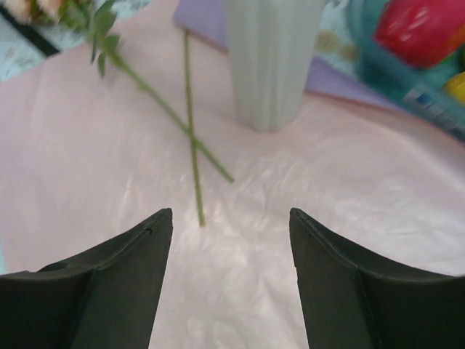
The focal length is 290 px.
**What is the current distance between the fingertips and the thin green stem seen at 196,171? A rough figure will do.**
Around 8 inches, I'd say.

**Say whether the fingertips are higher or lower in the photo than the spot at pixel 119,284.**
In the photo, the fingertips appear higher than the spot at pixel 119,284.

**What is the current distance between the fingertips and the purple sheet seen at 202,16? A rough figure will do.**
Around 14 inches, I'd say.

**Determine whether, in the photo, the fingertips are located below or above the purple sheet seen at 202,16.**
In the photo, the fingertips are below the purple sheet seen at 202,16.

